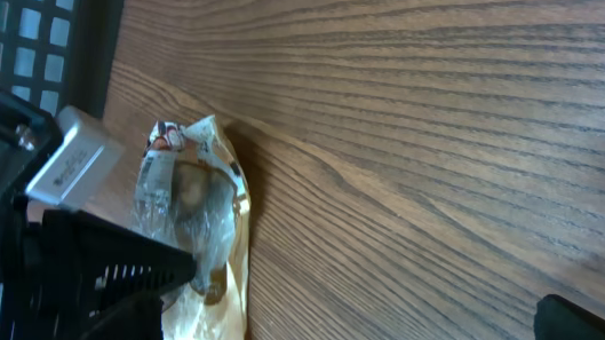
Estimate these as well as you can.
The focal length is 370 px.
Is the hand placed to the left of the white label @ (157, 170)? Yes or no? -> no
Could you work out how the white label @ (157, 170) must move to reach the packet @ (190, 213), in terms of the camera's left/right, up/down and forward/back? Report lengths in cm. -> right: 2.8 centimeters / down: 3.0 centimeters / back: 0.9 centimeters
